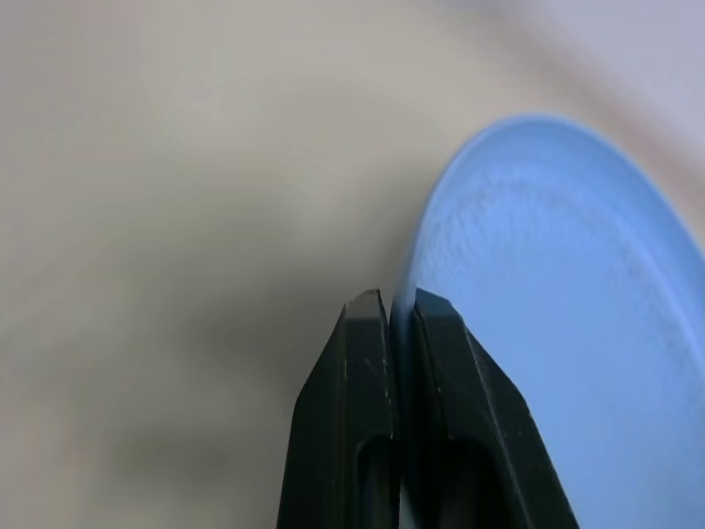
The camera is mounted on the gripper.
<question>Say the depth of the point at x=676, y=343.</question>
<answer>Maybe 19.0 cm.</answer>
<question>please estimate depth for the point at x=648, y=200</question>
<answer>Depth: 19.2 cm.</answer>
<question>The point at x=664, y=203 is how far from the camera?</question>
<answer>19.5 cm, roughly.</answer>
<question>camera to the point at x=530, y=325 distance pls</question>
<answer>Its depth is about 14.6 cm.</answer>
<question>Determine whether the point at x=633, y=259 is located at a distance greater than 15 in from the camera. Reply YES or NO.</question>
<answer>NO</answer>
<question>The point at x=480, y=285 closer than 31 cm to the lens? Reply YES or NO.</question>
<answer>YES</answer>
